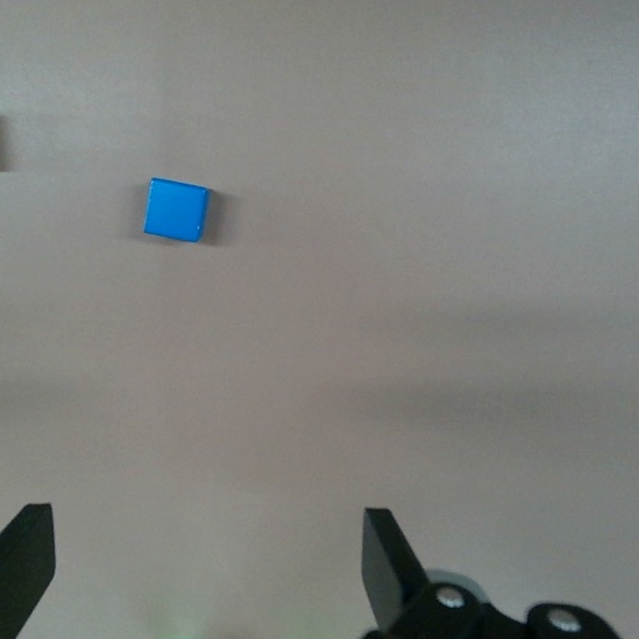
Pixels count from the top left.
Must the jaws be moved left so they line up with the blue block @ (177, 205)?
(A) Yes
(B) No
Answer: (A)
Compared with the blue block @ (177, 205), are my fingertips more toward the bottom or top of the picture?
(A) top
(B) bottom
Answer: (B)
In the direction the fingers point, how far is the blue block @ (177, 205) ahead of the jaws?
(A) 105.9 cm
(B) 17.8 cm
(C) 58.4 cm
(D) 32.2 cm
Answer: (D)
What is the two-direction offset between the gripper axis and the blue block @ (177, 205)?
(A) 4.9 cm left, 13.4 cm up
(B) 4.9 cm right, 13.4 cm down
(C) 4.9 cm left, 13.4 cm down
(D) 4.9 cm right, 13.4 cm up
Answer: (A)
